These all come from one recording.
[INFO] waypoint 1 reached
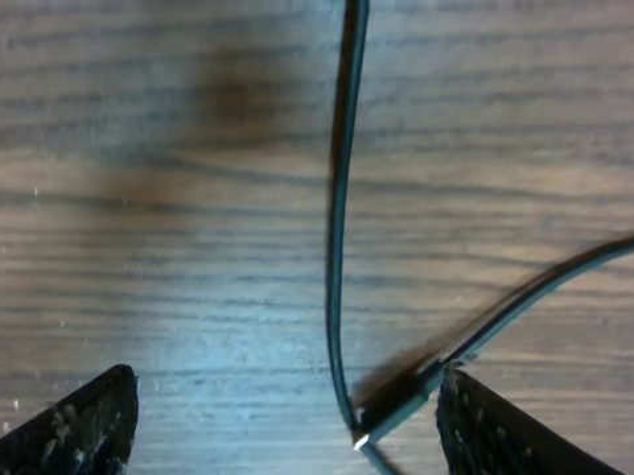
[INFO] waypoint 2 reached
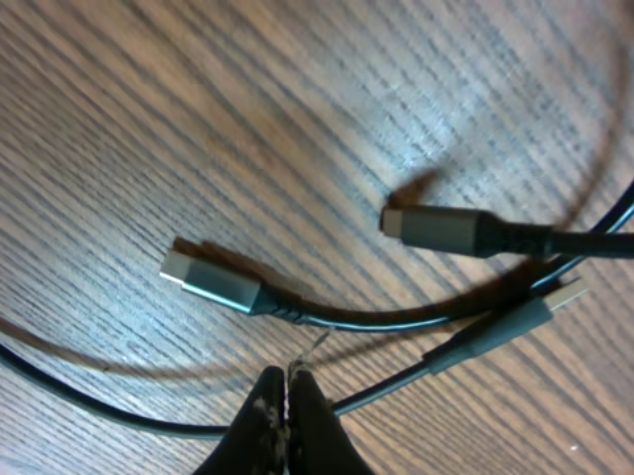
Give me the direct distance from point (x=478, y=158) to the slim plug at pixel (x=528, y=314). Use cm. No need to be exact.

5

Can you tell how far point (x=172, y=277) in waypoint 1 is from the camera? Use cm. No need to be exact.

13

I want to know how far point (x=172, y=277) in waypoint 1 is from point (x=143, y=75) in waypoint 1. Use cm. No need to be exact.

6

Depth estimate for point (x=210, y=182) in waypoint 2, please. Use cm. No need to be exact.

12

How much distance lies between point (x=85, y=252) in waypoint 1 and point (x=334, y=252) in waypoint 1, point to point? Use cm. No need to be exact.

7

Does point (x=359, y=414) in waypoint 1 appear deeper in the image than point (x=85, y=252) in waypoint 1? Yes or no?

Yes

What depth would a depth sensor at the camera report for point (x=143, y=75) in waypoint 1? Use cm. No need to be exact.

11

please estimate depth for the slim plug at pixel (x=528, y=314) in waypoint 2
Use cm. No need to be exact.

13

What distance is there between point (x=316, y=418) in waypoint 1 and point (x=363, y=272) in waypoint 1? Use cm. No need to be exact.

6

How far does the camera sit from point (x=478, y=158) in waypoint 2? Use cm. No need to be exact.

12

